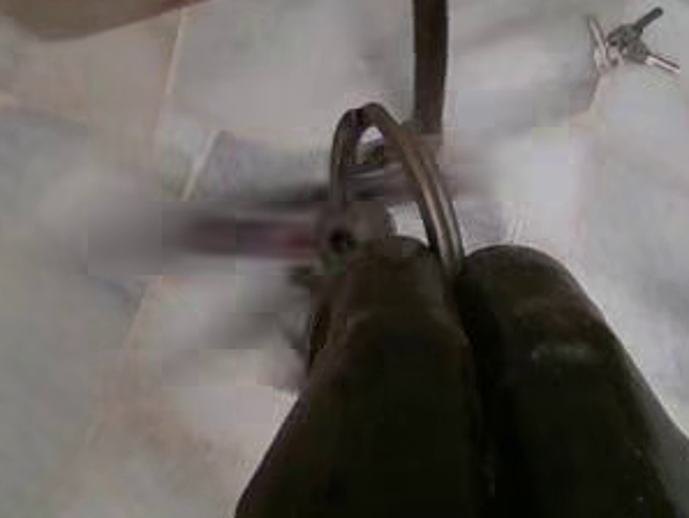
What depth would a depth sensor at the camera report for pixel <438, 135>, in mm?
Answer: 657
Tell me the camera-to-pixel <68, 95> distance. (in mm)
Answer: 687
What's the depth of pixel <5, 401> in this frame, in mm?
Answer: 665
